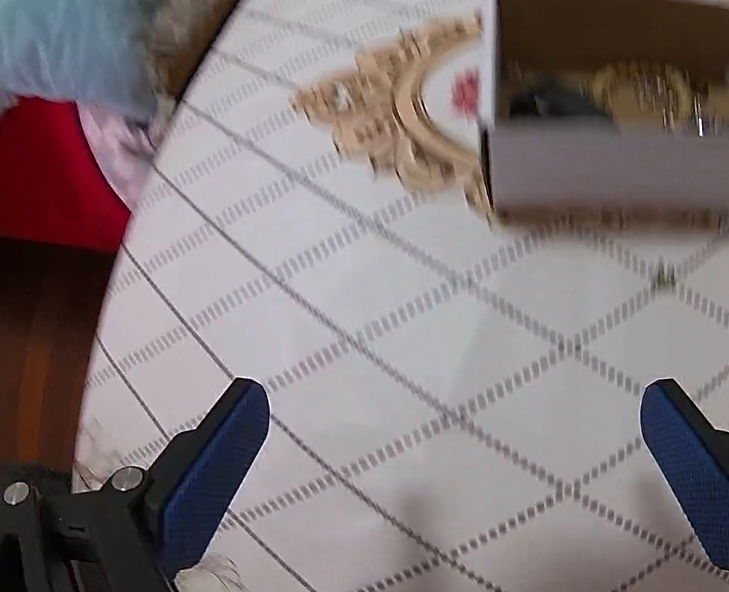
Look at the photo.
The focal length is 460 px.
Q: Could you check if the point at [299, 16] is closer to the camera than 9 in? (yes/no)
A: no
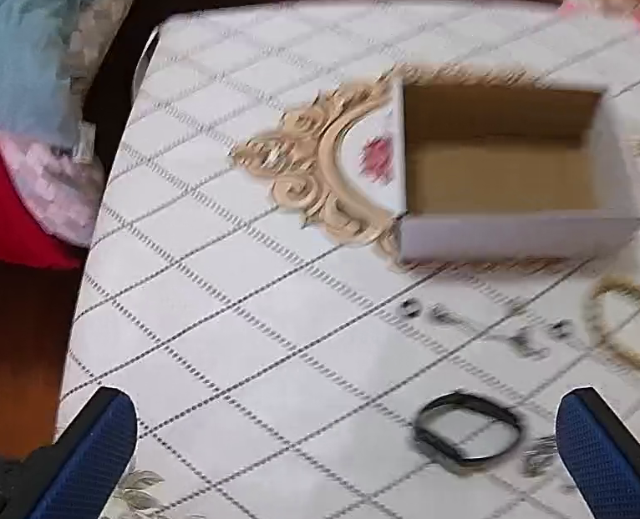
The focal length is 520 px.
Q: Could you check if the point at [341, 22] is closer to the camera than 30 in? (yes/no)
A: yes
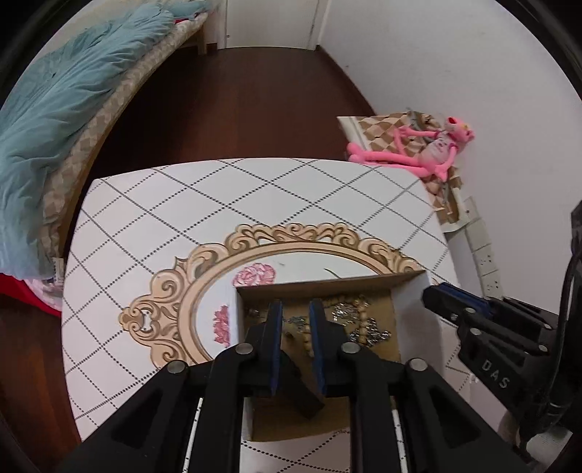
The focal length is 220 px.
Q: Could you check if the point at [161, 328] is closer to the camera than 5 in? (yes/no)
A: no
